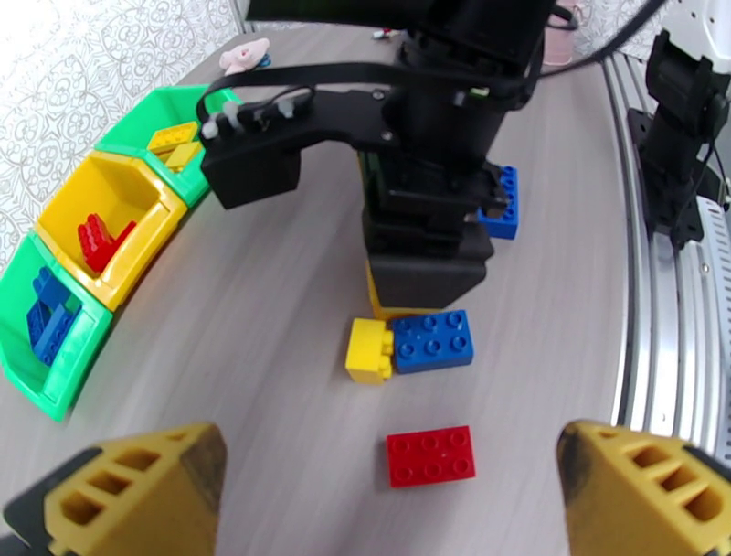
1. Which is positioned farther from the gripper's fingertips, the yellow bin at (x=118, y=187) or the blue lego at (x=429, y=342)?
The yellow bin.
2. Horizontal position check: is the yellow bin at (x=118, y=187) right or left of the red lego at (x=432, y=456) in the image?
Left.
3. To put the red lego at (x=432, y=456) at the yellow bin at (x=118, y=187), which way in the frame must it move? Answer with up or down.
Up.
4. Would a robot that picked up the red lego at (x=432, y=456) and carried it to the yellow bin at (x=118, y=187) need to move it farther from the camera or closer to the camera?
Farther.
